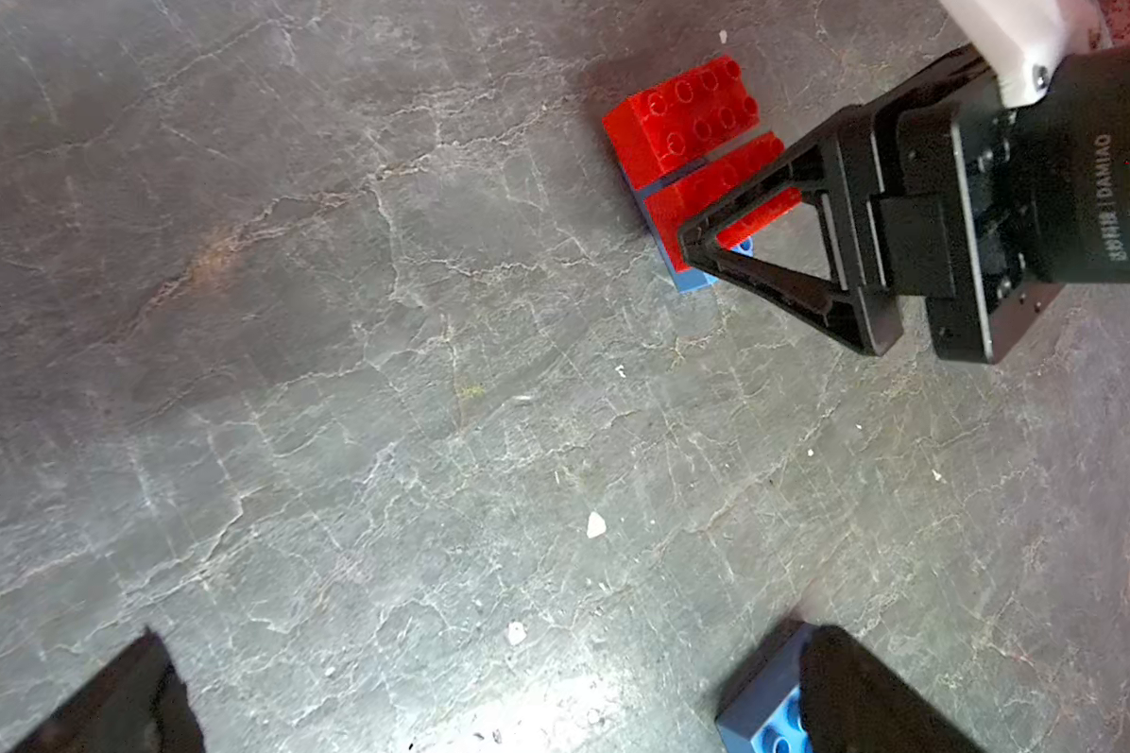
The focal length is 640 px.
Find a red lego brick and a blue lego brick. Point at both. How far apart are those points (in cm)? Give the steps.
Red lego brick: at (694, 111), depth ≈ 26.2 cm
Blue lego brick: at (757, 725), depth ≈ 24.7 cm
Difference in the image plane ≈ 22.8 cm
Depth difference = 26.2 − 24.7 = 1.5 cm
Straight-line distance = √(difference in the image plane² + depth difference²) = √(22.8² + 1.5²) = 22.8 cm
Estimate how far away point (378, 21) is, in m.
0.25
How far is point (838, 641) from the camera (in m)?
0.09
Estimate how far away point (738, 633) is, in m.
0.27
